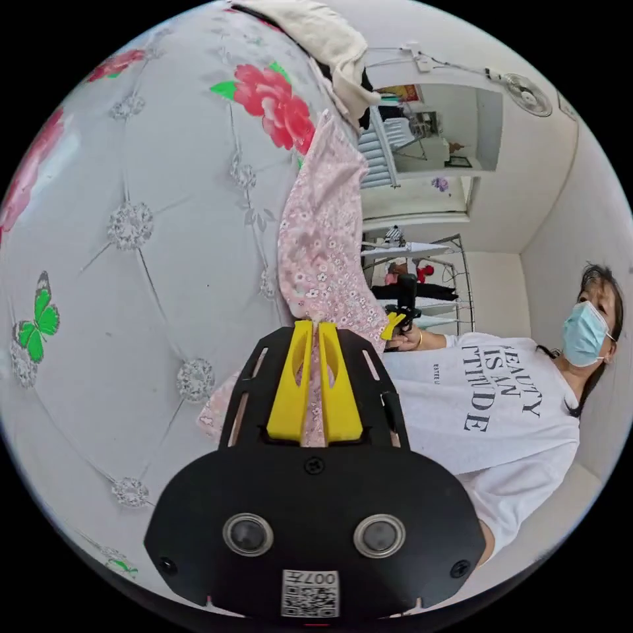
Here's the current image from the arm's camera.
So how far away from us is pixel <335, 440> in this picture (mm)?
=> 60 millimetres
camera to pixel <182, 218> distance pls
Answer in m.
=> 0.120 metres
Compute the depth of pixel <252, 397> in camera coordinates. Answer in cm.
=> 7.1 centimetres
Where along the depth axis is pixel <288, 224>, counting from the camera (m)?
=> 0.219 metres
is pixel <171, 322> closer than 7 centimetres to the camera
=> no
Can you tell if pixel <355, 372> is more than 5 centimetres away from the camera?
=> yes
